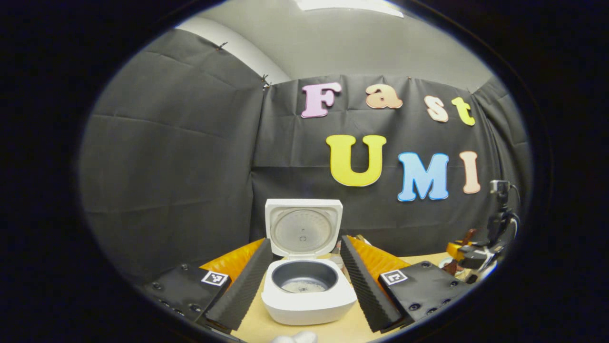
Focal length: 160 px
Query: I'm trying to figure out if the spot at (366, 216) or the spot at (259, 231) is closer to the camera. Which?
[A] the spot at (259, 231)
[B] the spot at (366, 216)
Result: [B]
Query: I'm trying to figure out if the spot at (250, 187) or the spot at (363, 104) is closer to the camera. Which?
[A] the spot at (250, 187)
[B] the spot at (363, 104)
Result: [B]
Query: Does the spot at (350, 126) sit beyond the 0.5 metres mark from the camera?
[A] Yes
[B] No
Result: [A]
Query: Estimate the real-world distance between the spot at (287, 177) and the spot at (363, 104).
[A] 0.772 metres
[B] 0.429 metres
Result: [A]
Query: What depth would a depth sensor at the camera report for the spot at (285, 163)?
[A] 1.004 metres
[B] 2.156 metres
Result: [A]
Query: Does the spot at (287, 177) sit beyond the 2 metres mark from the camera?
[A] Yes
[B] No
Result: [B]
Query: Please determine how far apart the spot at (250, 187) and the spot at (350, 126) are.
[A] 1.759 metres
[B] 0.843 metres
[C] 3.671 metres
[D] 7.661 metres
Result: [B]
